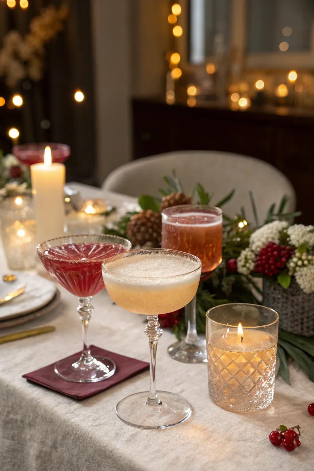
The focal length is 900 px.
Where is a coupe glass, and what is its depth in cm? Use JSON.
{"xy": [152, 299], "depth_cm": 83.5}
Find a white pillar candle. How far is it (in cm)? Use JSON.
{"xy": [48, 197], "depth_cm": 126.7}
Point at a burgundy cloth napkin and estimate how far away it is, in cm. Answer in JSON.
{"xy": [89, 387], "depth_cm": 90.6}
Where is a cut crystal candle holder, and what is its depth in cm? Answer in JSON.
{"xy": [242, 356], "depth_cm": 86.7}
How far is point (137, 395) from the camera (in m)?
0.898
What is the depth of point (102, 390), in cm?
90.4
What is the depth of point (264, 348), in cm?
86.8
